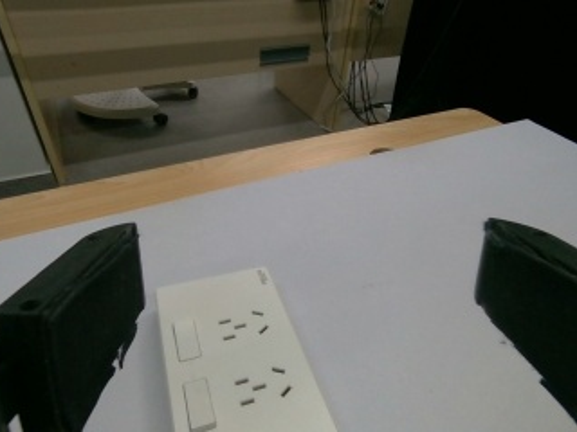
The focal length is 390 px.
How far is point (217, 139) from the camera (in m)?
1.75
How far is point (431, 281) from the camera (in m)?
0.33
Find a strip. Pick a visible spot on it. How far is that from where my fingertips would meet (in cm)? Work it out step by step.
Where the fingertips would meet: pixel (302, 242), depth ≈ 11.4 cm
Strip: pixel (242, 359), depth ≈ 24.3 cm
Forward = object depth - fingertip depth = 24.3 - 11.4 = 12.9 cm
Right of the fingertips ≈ -2.6 cm
Down from the fingertips ≈ 8.2 cm
Straight-line distance = √(forward² + right² + down²) = √(12.9² + (-2.6)² + 8.2²) = 15.5 cm
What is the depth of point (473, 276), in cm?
34.0
